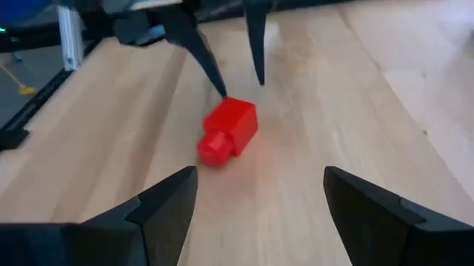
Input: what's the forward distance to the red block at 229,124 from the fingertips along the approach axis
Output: Something like 8.7 cm.
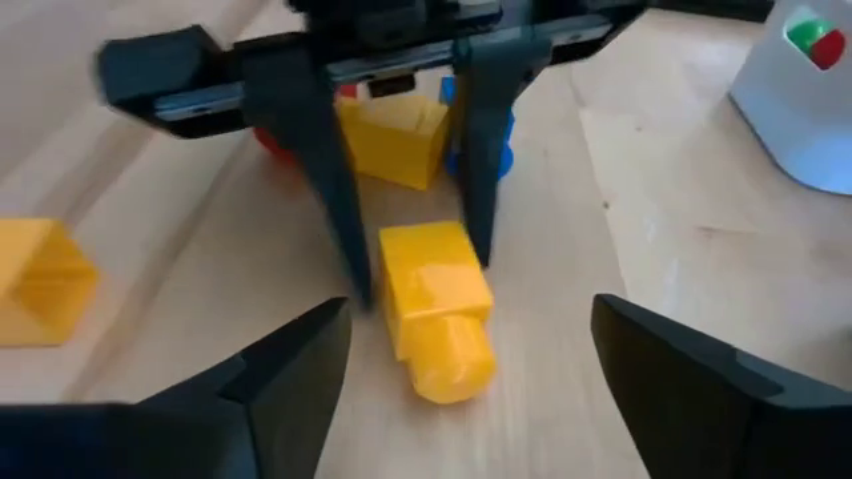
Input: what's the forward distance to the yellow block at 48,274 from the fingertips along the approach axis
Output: Something like 3.6 cm.
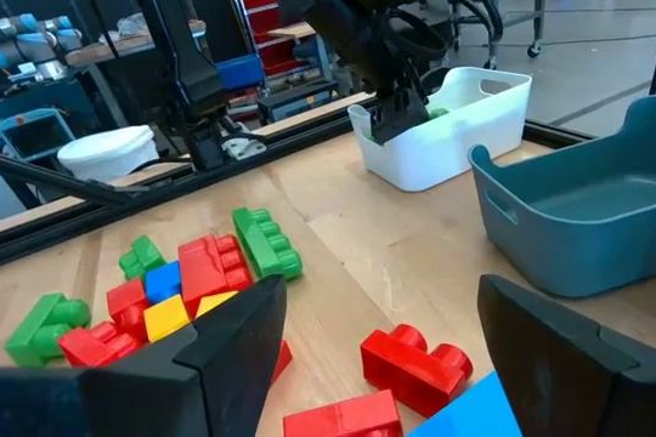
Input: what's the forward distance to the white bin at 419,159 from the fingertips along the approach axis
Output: Something like 31.8 cm.
